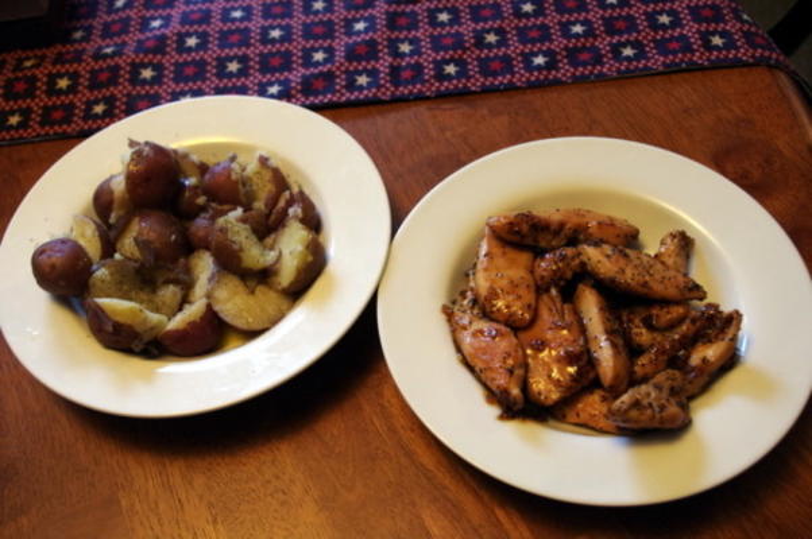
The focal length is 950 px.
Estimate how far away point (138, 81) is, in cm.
73.6
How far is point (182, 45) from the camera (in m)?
0.759
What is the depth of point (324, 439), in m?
0.543
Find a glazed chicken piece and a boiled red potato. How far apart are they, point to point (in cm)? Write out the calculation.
Glazed chicken piece: at (563, 228), depth ≈ 56.8 cm
Boiled red potato: at (135, 286), depth ≈ 56.5 cm
Difference in the image plane ≈ 25.6 cm
Depth difference = 56.8 - 56.5 = 0.3 cm
Straight-line distance = √(difference in the image plane² + depth difference²) = √(25.6² + 0.3²) = 25.6 cm
